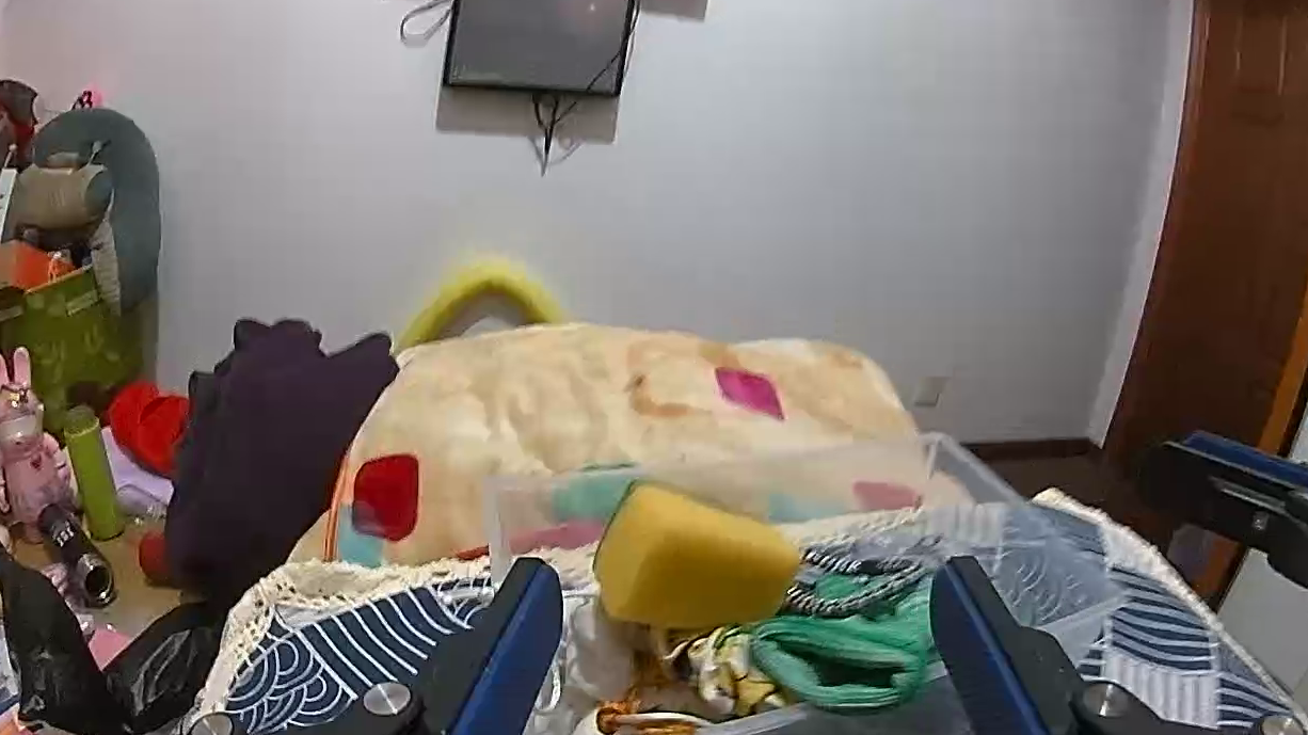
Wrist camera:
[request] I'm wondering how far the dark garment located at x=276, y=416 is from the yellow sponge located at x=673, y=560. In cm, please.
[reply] Approx. 61.5 centimetres
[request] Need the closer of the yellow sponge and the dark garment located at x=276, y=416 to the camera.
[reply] The yellow sponge
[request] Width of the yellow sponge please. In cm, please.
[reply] Approx. 4.1 centimetres
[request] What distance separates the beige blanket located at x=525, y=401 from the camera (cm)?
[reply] Approx. 70.1 centimetres
